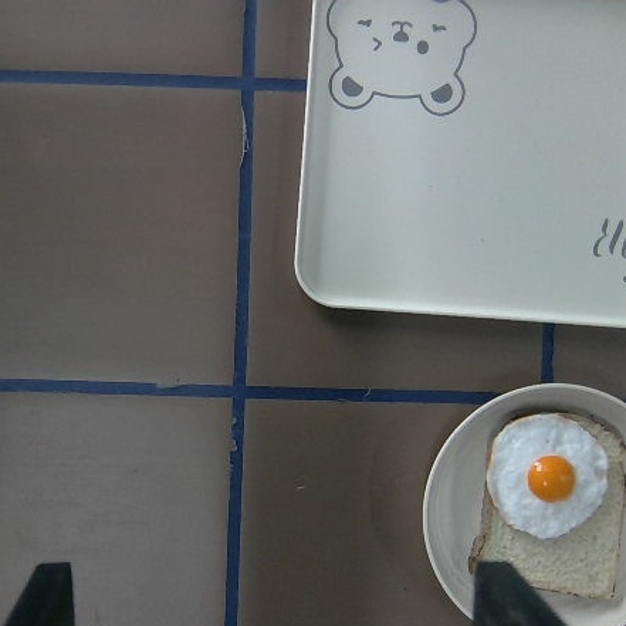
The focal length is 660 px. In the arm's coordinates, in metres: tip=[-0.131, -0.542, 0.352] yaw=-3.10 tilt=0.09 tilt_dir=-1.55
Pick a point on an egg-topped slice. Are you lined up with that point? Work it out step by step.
Egg-topped slice: at (548, 464)
Spot straight below the gripper: (232, 410)
Gap right in the picture ≈ 0.232 m
Gap up in the picture ≈ -0.039 m
Picture right, in the arm's axes = (cos(yaw), sin(yaw)) = (cos(-3.10), sin(-3.10)) = (-0.999, -0.042)
Picture up, in the arm's axes = (-sin(yaw), cos(yaw)) = (0.042, -0.999)
Move = gap right · picture right + gap up · picture up = 0.232 · (-0.999, -0.042) + (-0.039) · (0.042, -0.999) = (-0.233, 0.029) m
Goal = tip + move = (-0.131, -0.542) + (-0.233, 0.029) = (-0.364, -0.513) m
Length of the move = √((-0.233)² + 0.029²) = 0.235 m
Lined up (within 0.02 m)? 0.235 ≥ 0.02, so no
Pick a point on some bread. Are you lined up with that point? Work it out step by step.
Bread: at (574, 564)
Spot straight below the gripper: (232, 410)
Gap right in the picture ≈ 0.259 m
Gap up in the picture ≈ -0.117 m
Picture right, in the arm's axes = (cos(yaw), sin(yaw)) = (cos(-3.10), sin(-3.10)) = (-0.999, -0.042)
Picture up, in the arm's axes = (-sin(yaw), cos(yaw)) = (0.042, -0.999)
Move = gap right · picture right + gap up · picture up = 0.259 · (-0.999, -0.042) + (-0.117) · (0.042, -0.999) = (-0.264, 0.106) m
Goal = tip + move = (-0.131, -0.542) + (-0.264, 0.106) = (-0.395, -0.436) m
Length of the move = √((-0.264)² + 0.106²) = 0.284 m
Lined up (within 0.02 m)? 0.284 ≥ 0.02, so no
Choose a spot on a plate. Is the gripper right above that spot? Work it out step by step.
Plate: at (454, 493)
Spot straight below the gripper: (232, 410)
Gap right in the picture ≈ 0.172 m
Gap up in the picture ≈ -0.065 m
Picture right, in the arm's axes = (cos(yaw), sin(yaw)) = (cos(-3.10), sin(-3.10)) = (-0.999, -0.042)
Picture up, in the arm's axes = (-sin(yaw), cos(yaw)) = (0.042, -0.999)
Move = gap right · picture right + gap up · picture up = 0.172 · (-0.999, -0.042) + (-0.065) · (0.042, -0.999) = (-0.175, 0.058) m
Goal = tip + move = (-0.131, -0.542) + (-0.175, 0.058) = (-0.306, -0.484) m
Length of the move = √((-0.175)² + 0.058²) = 0.184 m
Lined up (within 0.02 m)? 0.184 ≥ 0.02, so no
